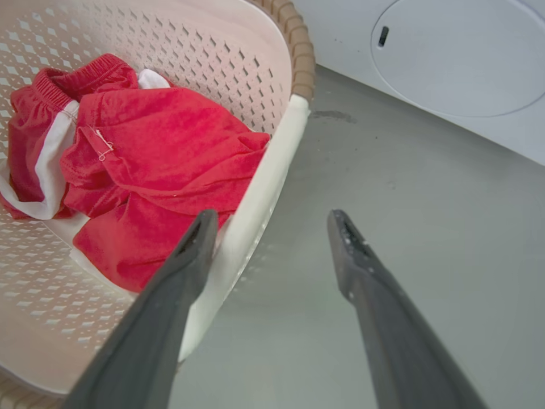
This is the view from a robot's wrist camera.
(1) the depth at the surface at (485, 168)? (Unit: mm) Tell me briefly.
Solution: In this image, the depth of the surface at (485, 168) is roughly 281 millimetres.
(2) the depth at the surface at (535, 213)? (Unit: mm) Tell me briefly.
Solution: The distance from the camera to the surface at (535, 213) is 268 millimetres.
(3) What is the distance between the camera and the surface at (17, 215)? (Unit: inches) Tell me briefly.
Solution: The surface at (17, 215) sits 10.2 inches from the camera.
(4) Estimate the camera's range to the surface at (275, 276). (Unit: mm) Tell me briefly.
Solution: Seen from the camera, the surface at (275, 276) lies at a depth of 277 millimetres.
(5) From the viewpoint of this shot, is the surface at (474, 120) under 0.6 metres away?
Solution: yes
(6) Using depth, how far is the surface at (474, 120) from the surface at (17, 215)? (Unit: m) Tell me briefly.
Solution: The 3D distance between the surface at (474, 120) and the surface at (17, 215) comes to 0.435 metres.
